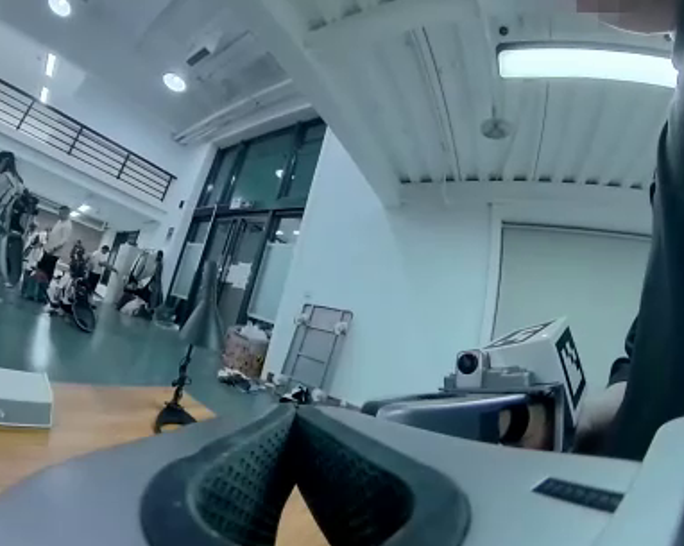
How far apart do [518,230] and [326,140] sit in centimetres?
277.4

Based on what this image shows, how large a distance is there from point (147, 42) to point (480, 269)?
5755 millimetres

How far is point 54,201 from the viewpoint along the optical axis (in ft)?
10.47

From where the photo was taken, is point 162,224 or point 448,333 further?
point 162,224

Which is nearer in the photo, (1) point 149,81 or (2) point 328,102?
(2) point 328,102

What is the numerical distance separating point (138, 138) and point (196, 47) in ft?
8.05

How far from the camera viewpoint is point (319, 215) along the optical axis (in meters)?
3.43

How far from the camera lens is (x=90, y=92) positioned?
10.442ft

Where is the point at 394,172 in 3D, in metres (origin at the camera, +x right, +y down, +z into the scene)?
(0.585, -1.071, 2.837)

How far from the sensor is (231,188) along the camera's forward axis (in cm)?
486.6

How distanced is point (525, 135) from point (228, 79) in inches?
183.82

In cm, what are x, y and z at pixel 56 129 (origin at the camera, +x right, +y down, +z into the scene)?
(-500.4, -269.5, 286.0)

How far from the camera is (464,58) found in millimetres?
1393

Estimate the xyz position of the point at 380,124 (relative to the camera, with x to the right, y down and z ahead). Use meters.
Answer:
(0.357, -1.253, 2.151)

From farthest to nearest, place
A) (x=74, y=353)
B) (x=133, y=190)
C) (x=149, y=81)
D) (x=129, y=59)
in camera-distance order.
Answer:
(x=133, y=190) > (x=149, y=81) > (x=129, y=59) > (x=74, y=353)

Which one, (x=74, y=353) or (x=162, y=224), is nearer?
(x=74, y=353)

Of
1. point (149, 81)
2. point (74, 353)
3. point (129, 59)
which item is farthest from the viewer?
point (149, 81)

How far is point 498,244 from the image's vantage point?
253.0 centimetres

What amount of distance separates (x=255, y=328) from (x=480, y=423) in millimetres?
3536

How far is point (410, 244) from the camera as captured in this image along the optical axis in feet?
9.41

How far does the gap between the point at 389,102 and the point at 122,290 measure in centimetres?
539.6

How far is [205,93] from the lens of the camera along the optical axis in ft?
14.00

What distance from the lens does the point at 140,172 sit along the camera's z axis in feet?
14.87
